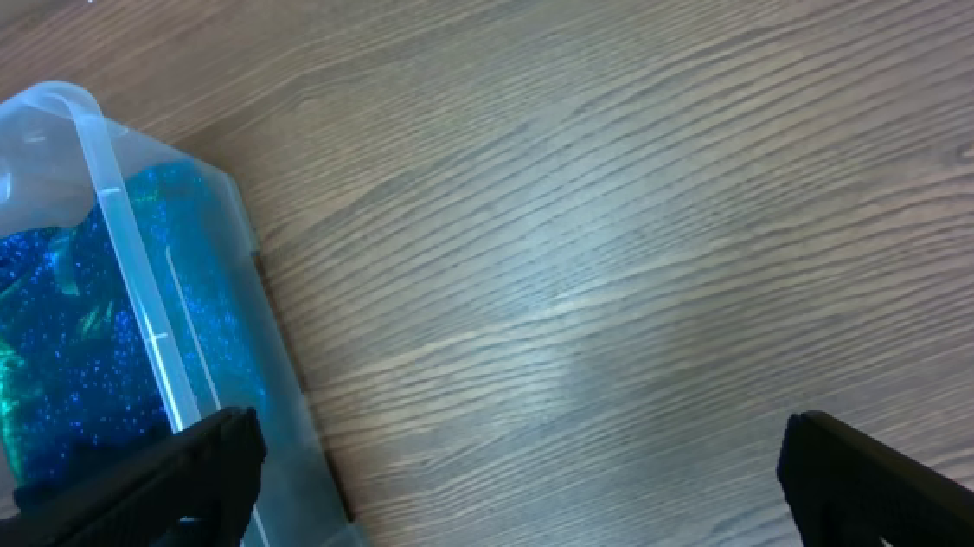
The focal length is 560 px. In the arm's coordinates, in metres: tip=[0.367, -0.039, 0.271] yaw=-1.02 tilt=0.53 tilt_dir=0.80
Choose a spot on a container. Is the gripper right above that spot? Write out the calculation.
Container: at (128, 281)
Where the gripper would land: (583, 320)
Gap right in the picture: about -0.220 m
Gap up in the picture: about 0.025 m
Picture right, in the arm's axes = (cos(yaw), sin(yaw)) = (cos(-1.02), sin(-1.02)) = (0.523, -0.852)
Picture up, in the arm's axes = (-sin(yaw), cos(yaw)) = (0.852, 0.523)
Move = gap right * picture right + gap up * picture up = -0.220 * (0.523, -0.852) + 0.025 * (0.852, 0.523) = (-0.094, 0.201) m
Target = tip + move = (0.367, -0.039) + (-0.094, 0.201) = (0.273, 0.162) m
Distance to move = sqrt((-0.094)^2 + 0.201^2) = 0.222 m
Lined up (within 0.02 m)? 0.222 >= 0.02, so no
